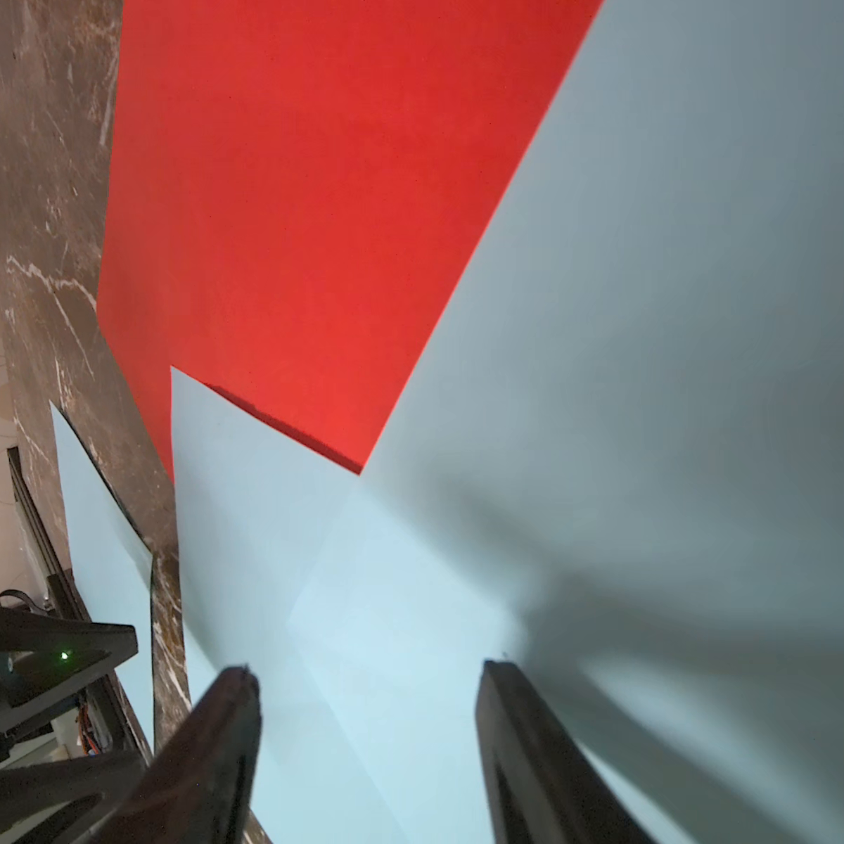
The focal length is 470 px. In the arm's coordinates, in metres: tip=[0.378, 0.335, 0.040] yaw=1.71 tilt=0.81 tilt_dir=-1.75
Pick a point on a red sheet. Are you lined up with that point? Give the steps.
Red sheet: pixel (321, 133)
Going straight down, the gripper lands at: (445, 629)
Gap right in the image ≈ -0.040 m
Gap up in the image ≈ 0.108 m
Image right, in the arm's axes = (cos(yaw), sin(yaw)) = (cos(1.71), sin(1.71)) = (-0.139, 0.990)
Image up, in the arm's axes = (-sin(yaw), cos(yaw)) = (-0.990, -0.139)
Move = gap right × image right + gap up × image up = -0.040 × (-0.139, 0.990) + 0.108 × (-0.990, -0.139) = (-0.101, -0.055) m
New position = tip + move = (0.378, 0.335) + (-0.101, -0.055) = (0.277, 0.280) m
Distance to move = √((-0.101)² + (-0.055)²) = 0.115 m
Lined up (within 0.02 m)? 0.115 ≥ 0.02, so no
